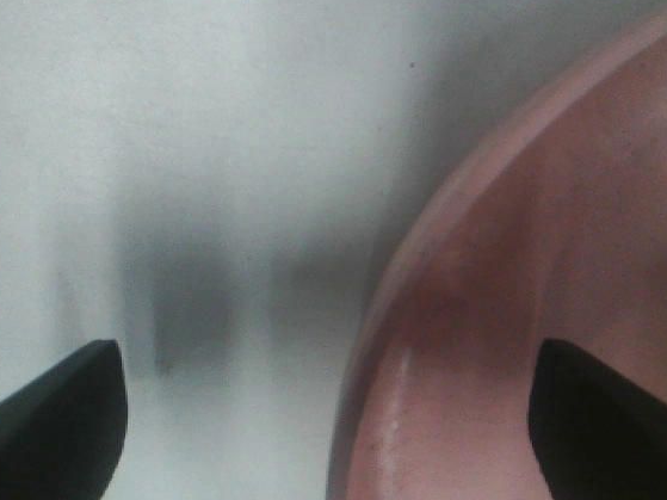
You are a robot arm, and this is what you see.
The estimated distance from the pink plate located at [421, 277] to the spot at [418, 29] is 5 cm.
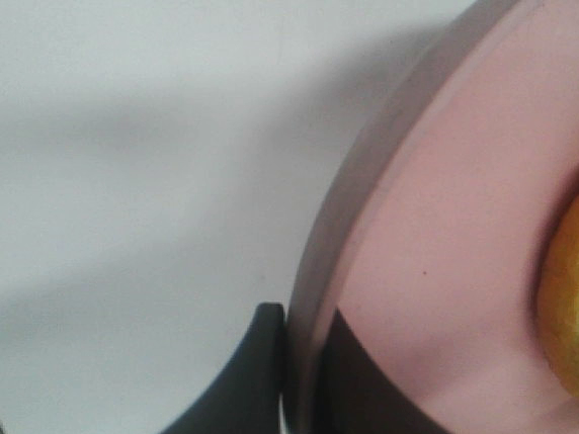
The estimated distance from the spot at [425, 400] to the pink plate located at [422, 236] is 5 cm.
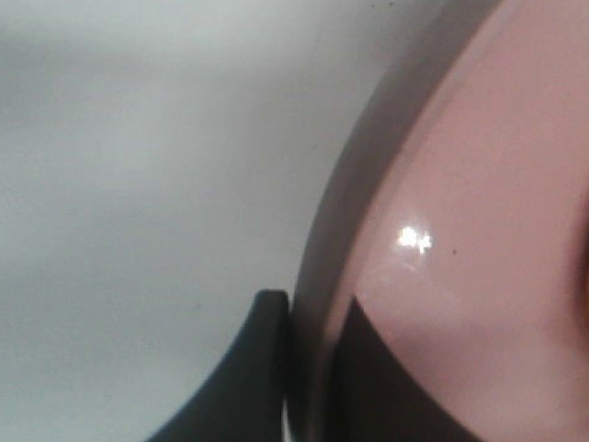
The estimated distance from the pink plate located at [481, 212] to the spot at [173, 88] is 11 cm.
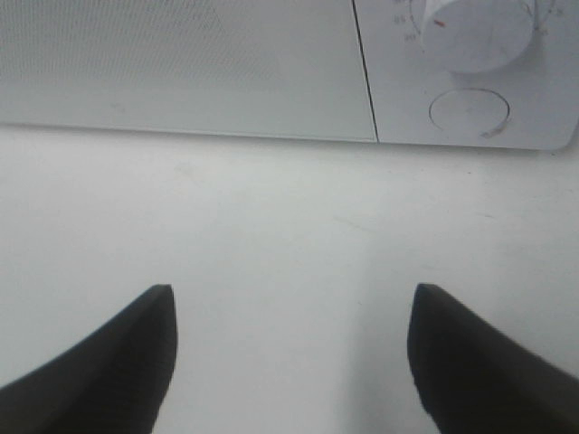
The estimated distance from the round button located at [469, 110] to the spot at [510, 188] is 5 cm.
